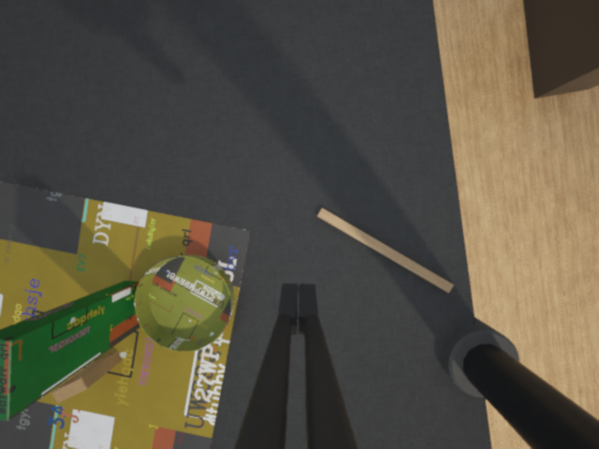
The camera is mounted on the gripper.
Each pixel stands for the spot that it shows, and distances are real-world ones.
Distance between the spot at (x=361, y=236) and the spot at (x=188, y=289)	9.6 inches
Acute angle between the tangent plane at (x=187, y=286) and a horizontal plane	0°
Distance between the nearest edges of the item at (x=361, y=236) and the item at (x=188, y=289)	5.7 inches
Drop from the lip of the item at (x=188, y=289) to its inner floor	0.9 inches
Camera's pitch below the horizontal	86°
